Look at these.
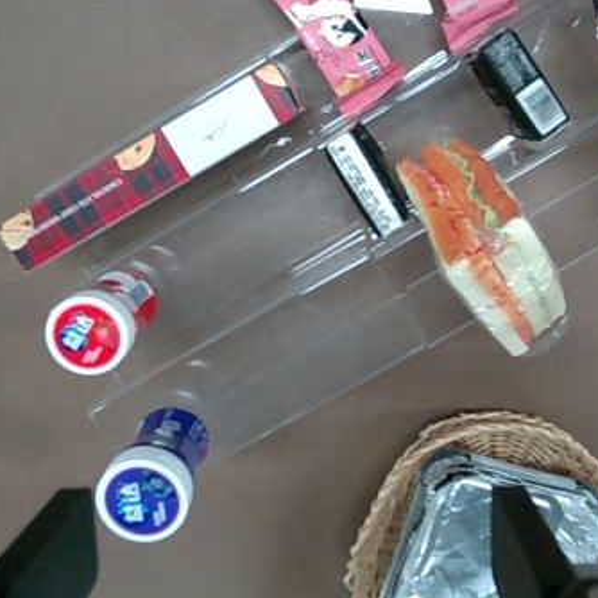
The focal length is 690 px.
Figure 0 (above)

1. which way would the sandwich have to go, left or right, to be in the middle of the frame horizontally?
left
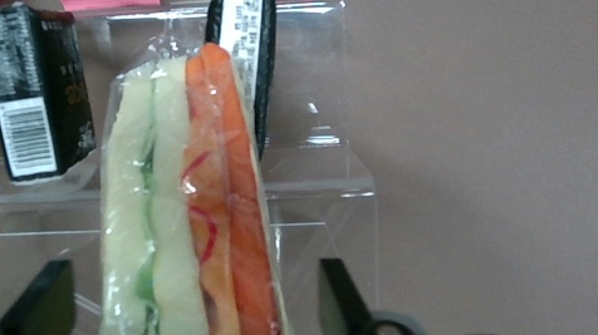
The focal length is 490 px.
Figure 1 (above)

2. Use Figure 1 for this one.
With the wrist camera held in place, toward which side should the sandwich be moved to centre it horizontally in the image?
right
